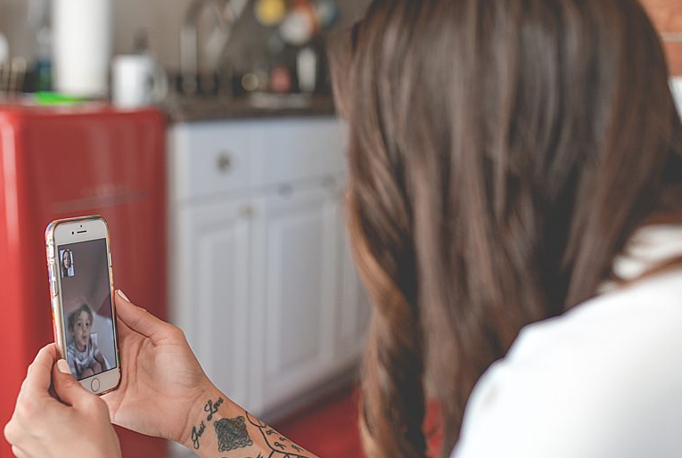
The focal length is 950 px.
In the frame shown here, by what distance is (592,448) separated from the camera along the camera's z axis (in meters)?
0.48

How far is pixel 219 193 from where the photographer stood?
6.66ft

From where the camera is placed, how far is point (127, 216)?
5.70ft

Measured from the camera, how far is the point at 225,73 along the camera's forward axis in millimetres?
2945

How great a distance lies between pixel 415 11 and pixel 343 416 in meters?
1.94

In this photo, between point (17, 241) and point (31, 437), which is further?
point (17, 241)

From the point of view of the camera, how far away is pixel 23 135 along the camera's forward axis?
4.93ft

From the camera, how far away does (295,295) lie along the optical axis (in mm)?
2344

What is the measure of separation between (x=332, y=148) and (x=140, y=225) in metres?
0.82

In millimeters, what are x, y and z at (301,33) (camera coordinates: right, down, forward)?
(-129, -642, 3140)

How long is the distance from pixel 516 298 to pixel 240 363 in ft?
5.22

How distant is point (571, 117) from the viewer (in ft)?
1.86

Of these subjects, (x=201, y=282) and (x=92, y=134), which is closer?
(x=92, y=134)

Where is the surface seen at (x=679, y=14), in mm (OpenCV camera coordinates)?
(528, -334, 1509)

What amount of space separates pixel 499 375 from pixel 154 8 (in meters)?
2.30

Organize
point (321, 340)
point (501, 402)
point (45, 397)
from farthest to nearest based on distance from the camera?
point (321, 340) > point (45, 397) > point (501, 402)

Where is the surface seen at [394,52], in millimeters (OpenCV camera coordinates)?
(33, -111, 602)

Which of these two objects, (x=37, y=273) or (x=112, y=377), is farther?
(x=37, y=273)

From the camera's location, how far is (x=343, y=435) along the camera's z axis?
2307 mm

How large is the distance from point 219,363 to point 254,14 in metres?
1.48

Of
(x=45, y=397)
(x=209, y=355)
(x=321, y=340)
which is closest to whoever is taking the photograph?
(x=45, y=397)

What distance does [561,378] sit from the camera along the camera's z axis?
502mm

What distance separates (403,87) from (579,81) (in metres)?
0.11
